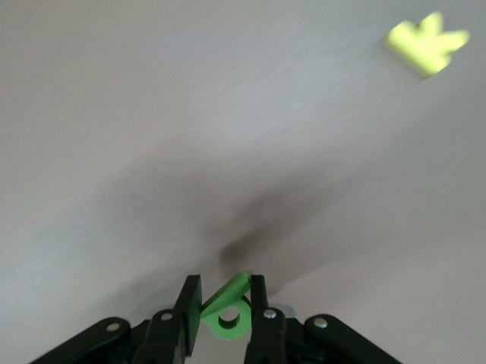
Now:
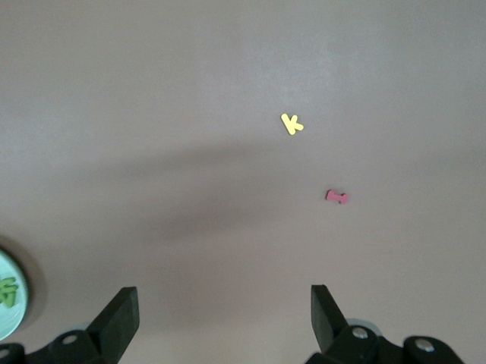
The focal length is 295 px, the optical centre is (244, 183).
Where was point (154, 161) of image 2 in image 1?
[104, 294]
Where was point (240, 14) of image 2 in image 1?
out of view
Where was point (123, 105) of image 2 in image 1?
out of view
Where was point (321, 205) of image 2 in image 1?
out of view
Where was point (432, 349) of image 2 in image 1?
on the gripper
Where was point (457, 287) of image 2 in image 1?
out of view
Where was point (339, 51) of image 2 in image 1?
out of view
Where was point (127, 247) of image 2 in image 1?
out of view
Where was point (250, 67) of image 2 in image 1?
out of view
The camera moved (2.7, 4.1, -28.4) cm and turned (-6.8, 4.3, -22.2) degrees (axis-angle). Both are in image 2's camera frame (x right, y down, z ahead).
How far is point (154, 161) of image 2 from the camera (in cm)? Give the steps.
In image 1: (104, 294)
Lens distortion: small
With the camera's turn undone = (104, 294) rotated by (6.8, -4.3, 22.2) degrees = (54, 195)
Disparity in x = 54 - 154 = -100 px
Pixels from centre = 54 - 244 = -190 px
Depth = (focal length * move right - pixels from centre * move ahead) / disparity = (295 * 2.7 - (-190) * (-28.4)) / (-100) = (796.5 - 5396) / (-100) = -4599.5 / (-100) = 46.0 cm
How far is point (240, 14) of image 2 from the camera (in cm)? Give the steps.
In image 1: out of view, so can't triangulate
Depth ~ 41.1 cm
